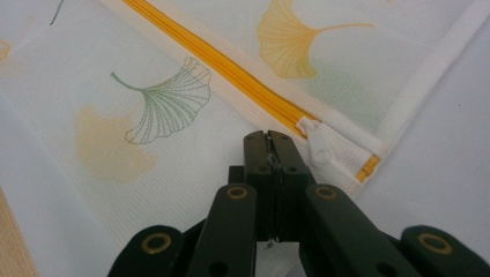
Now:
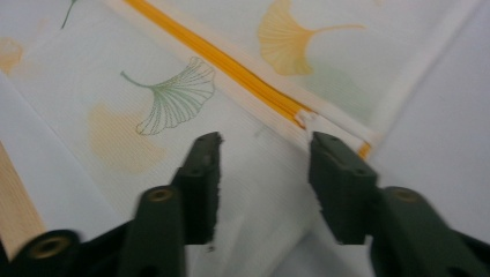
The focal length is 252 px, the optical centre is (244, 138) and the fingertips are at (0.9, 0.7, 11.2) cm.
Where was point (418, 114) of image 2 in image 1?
[433, 123]
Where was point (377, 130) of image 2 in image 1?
[386, 141]
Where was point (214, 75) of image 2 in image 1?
[210, 78]
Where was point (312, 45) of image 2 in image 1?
[316, 45]
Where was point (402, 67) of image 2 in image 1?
[415, 70]
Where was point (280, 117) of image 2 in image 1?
[280, 125]
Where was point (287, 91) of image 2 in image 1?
[288, 96]
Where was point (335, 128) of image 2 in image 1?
[340, 138]
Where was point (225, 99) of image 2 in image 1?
[222, 105]
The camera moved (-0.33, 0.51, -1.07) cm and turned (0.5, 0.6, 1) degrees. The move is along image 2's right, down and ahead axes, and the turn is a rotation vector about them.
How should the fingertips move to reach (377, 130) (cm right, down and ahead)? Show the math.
Same point in image 1: (386, 141)
Lens distortion: small
With the camera's turn undone = (386, 141) rotated by (-0.5, -0.6, -1) degrees = (383, 141)
Disparity in y = 141 − 130 = 11 px
Pixels from centre = 141 − 138 = 3 px
Depth = (focal length × move down − pixels from centre × move ahead) / disparity = (252 × 0.51 − 3 × (-1.07)) / 11 = (128.52 − (-3.21)) / 11 = 131.73 / 11 = 12.0 cm
Right of the camera = (x − centre x) × depth / focal length = (377 − 244) × 12.0 / 252 = 6.3 cm
Down from the camera = (y − centre y) × depth / focal length = (130 − 138) × 12.0 / 252 = -0.4 cm
From the fingertips = (right, down, depth) − fingertips = (6.3, -0.4, 12.0) − (0.9, 0.7, 11.2) = (5.4, -1.1, 0.8) cm
If I closed now, would that point be between the fingertips? no
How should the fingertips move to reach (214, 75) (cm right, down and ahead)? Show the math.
Same point in image 1: (210, 78)
Lens distortion: small
With the camera's turn undone = (210, 78) rotated by (-0.5, -0.6, -1) degrees = (206, 81)
Disparity in x = 206 − 214 = -8 px, too small to triangulate
Depth ≈ 14.2 cm
Right of the camera = (x − centre x) × depth / focal length = (214 − 244) × 14.2 / 252 = -1.7 cm
Down from the camera = (y − centre y) × depth / focal length = (75 − 138) × 14.2 / 252 = -3.5 cm
From the fingertips = (right, down, depth) − fingertips = (-1.7, -3.5, 14.2) − (0.9, 0.7, 11.2) = (-2.6, -4.2, 3.0) cm
If I closed now, would that point be between the fingertips? no
